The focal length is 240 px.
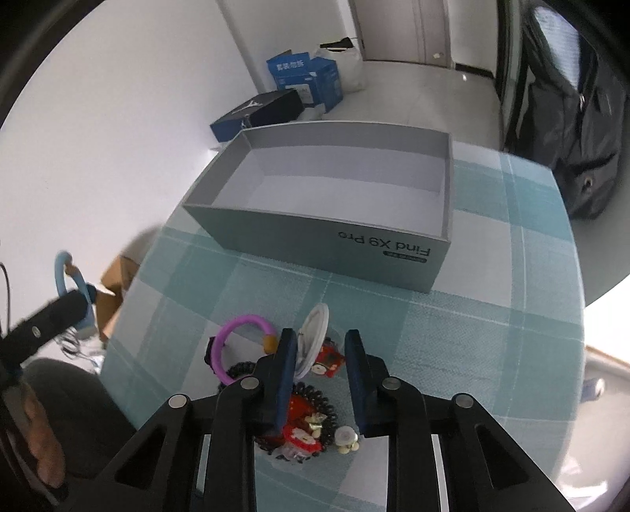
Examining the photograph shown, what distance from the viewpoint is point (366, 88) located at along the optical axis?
47.78 inches

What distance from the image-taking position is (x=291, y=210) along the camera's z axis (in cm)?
20.6

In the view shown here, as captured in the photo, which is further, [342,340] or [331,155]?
[331,155]

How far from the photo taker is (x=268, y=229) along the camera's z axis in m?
0.144

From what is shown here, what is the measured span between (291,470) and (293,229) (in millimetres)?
150

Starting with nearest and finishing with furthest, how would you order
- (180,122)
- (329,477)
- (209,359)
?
1. (329,477)
2. (209,359)
3. (180,122)

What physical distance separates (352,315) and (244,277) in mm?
92

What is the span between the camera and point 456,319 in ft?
0.448

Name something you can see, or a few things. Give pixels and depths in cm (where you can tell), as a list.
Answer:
- white disc [315,326]
- black bead bracelet [315,394]
- open grey box [315,236]: 13.3 cm
- purple bangle [236,320]
- red charm [329,357]: 14.0 cm

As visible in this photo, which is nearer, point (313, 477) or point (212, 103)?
point (313, 477)

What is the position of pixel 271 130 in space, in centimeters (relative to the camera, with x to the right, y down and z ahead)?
(-4.4, -12.4, 18.3)

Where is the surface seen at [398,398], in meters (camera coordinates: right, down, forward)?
(0.025, 0.042, 0.070)

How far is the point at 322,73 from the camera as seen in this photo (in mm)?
920

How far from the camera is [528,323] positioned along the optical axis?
118 millimetres

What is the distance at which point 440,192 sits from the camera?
0.174m

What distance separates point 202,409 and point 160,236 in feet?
0.837

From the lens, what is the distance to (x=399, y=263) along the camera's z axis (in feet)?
0.417

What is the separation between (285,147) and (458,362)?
0.216 meters
